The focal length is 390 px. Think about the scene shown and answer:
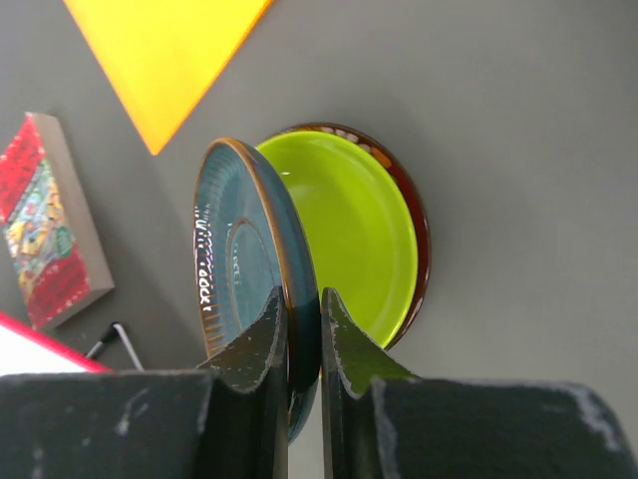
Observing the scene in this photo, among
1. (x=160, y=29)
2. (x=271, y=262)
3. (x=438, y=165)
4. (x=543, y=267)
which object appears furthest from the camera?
(x=160, y=29)

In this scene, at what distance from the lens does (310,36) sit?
261 millimetres

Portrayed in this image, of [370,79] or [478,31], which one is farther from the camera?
[370,79]

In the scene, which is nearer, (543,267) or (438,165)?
(543,267)

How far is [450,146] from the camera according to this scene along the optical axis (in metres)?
0.223

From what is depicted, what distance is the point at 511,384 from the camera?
34 mm

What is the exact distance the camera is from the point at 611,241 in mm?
190

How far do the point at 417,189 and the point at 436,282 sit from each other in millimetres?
57

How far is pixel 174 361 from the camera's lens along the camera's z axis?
34.5 cm

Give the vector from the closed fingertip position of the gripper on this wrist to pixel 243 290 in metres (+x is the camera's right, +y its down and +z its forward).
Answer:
(-0.036, 0.005, 0.060)

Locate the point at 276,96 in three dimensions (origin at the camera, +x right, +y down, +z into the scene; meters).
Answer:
(-0.030, -0.104, 0.277)

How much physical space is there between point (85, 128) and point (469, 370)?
407 millimetres

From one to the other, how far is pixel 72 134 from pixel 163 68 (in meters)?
0.147

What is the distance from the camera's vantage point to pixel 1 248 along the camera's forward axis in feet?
1.583

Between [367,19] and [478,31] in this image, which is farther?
[367,19]

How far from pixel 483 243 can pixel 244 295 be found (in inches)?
5.33

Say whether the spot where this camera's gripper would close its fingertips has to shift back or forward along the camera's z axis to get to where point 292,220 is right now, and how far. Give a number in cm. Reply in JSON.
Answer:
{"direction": "back", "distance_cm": 2.2}

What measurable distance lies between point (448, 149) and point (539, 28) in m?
0.073

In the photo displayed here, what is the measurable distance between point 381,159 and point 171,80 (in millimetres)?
212

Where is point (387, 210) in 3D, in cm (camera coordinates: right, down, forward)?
(3.7, -1.8, 21.4)

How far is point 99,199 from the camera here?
384 millimetres

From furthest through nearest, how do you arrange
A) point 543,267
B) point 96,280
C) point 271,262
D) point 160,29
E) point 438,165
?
point 96,280
point 160,29
point 438,165
point 543,267
point 271,262

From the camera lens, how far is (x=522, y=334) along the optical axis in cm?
21.1

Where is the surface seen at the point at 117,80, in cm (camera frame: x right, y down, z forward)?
(-18.7, -15.1, 35.9)

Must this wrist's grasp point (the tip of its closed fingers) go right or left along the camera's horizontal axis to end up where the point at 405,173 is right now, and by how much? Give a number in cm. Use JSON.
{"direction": "right", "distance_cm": 5.1}

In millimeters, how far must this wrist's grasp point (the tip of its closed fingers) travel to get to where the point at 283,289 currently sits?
29

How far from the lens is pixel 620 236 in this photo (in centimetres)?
18.8
